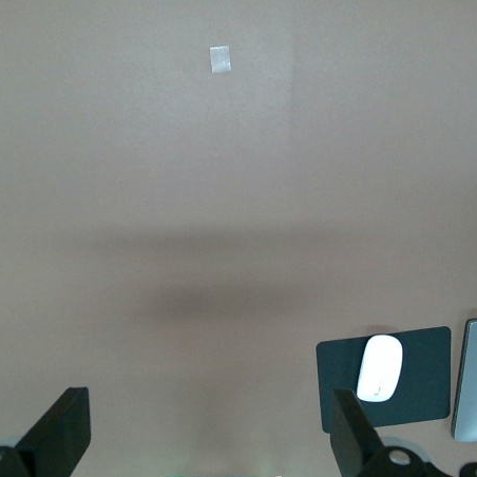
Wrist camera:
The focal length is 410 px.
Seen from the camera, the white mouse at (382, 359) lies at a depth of 60.9 cm.
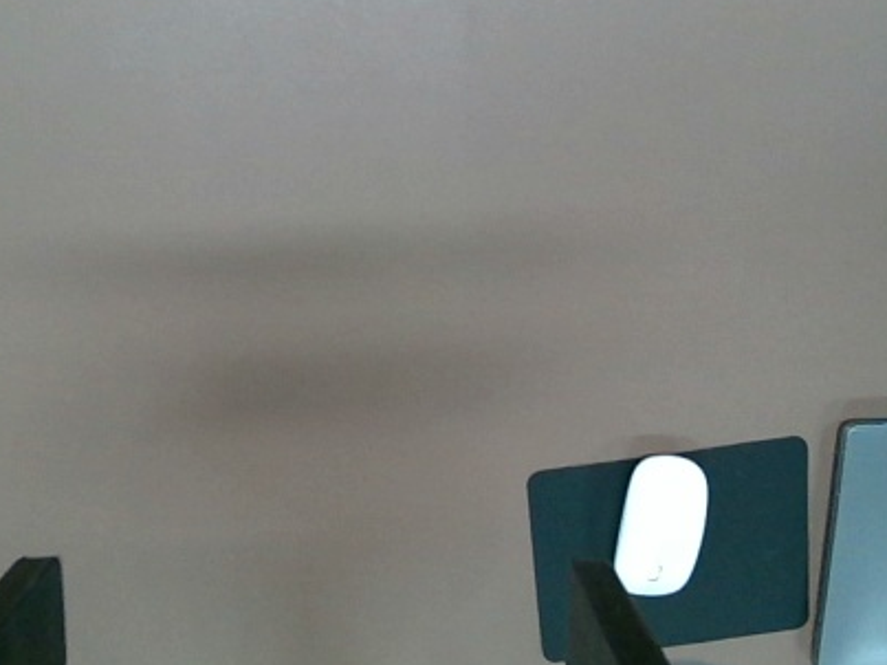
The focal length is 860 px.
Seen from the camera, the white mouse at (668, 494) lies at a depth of 60.7 cm.
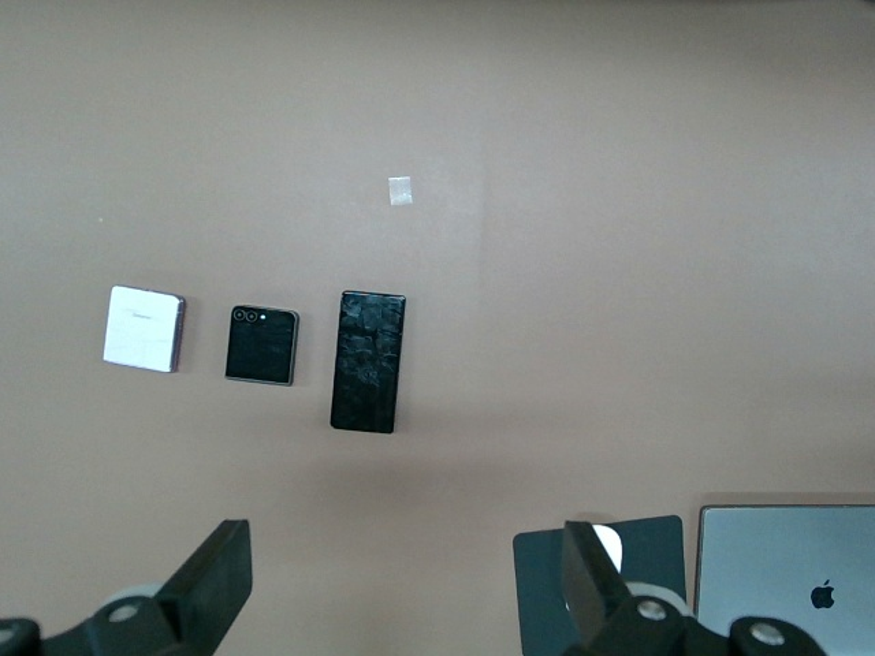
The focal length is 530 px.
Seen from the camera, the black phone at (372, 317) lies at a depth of 59.2 cm.
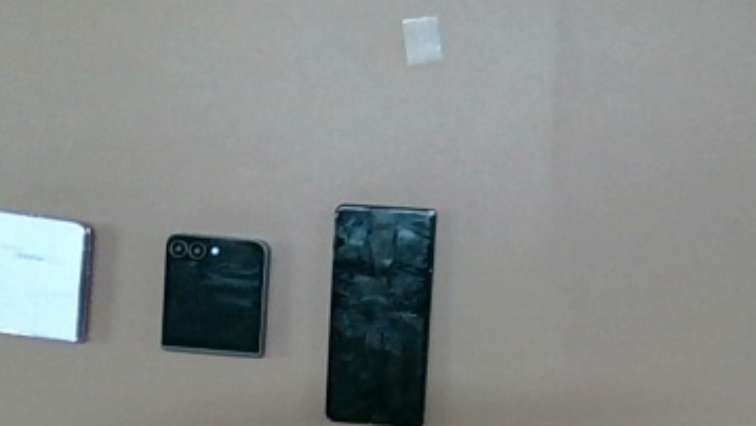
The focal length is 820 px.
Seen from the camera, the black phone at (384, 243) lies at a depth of 57.5 cm.
